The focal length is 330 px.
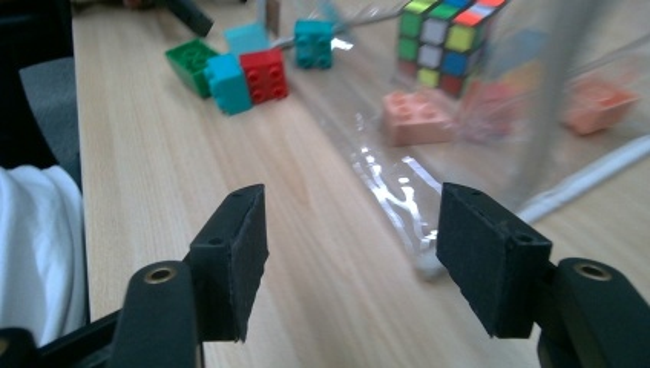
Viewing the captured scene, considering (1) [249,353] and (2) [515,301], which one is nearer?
(2) [515,301]

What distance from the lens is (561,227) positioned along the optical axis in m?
0.18

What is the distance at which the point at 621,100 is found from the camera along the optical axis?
0.21 meters

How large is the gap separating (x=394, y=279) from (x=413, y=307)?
16mm

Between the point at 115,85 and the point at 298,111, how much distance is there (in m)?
0.16

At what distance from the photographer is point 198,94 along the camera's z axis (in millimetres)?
262

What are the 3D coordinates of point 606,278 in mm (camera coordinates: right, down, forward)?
(53, 18, 62)

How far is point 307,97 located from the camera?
0.863 feet

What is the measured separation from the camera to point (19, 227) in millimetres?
212

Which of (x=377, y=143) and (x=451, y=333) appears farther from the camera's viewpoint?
(x=377, y=143)

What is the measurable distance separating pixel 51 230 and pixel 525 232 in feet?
0.92

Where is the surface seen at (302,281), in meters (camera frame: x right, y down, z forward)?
(-0.011, 0.050, 0.171)

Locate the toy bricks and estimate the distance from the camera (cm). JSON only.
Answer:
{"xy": [238, 69], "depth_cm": 23.4}

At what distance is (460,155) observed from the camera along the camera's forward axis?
0.22 meters

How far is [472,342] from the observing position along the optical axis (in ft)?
0.49

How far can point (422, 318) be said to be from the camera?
0.516ft

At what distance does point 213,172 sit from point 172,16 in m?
0.24

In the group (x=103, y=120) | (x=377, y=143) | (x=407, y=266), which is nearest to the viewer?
(x=407, y=266)
